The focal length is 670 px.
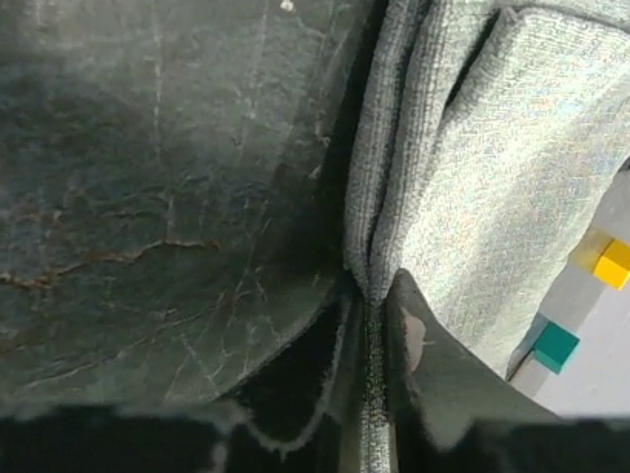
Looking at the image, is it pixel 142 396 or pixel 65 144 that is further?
pixel 142 396

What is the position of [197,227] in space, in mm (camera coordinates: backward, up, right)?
(-105, 2, -18)

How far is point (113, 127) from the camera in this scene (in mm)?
82

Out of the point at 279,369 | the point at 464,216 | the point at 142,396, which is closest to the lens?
the point at 279,369

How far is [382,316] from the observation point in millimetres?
122

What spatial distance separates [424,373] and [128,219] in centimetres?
4.5

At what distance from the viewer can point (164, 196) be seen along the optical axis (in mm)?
96

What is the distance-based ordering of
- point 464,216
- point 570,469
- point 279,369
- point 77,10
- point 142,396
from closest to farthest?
point 570,469
point 77,10
point 279,369
point 142,396
point 464,216

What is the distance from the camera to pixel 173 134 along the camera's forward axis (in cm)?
9.0

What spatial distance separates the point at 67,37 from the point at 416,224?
0.300ft

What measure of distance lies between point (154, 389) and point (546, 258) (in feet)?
0.60

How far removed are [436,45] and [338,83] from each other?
0.059ft

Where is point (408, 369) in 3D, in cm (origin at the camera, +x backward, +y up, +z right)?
(-9.1, -1.8, 1.3)

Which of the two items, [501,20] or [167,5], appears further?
[501,20]

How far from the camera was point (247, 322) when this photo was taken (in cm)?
13.4

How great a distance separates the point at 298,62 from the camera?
0.10 metres

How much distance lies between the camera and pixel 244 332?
0.444ft

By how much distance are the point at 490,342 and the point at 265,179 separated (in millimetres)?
184

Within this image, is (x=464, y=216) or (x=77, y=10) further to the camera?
(x=464, y=216)

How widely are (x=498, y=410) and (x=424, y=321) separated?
37 mm

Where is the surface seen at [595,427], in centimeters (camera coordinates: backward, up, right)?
(-3.2, -1.0, 1.4)

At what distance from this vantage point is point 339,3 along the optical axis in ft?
0.33

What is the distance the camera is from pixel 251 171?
108mm
